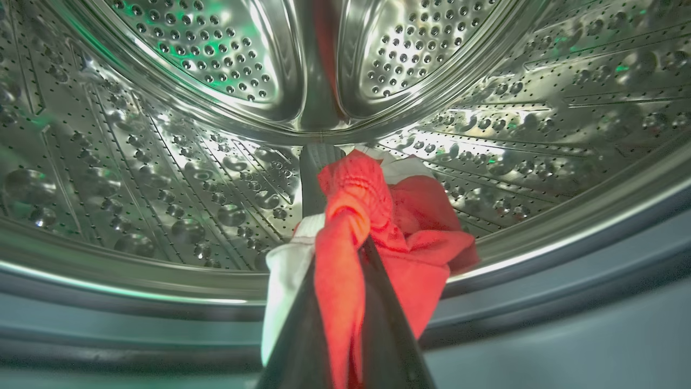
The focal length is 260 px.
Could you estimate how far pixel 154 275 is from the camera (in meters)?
0.14

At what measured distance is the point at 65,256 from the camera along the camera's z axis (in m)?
0.12

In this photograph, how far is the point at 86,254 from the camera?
5.13 inches

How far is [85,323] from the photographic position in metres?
0.12

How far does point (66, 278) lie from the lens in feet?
0.39

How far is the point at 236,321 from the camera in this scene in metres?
0.14

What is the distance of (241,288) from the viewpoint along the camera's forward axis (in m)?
0.14

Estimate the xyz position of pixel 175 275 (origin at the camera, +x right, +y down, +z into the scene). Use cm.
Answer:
(-9.3, 3.8, 14.1)

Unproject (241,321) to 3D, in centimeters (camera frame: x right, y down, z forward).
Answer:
(-5.6, 6.1, 13.8)

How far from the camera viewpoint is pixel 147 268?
0.14 meters

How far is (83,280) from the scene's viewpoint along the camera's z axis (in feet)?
0.40
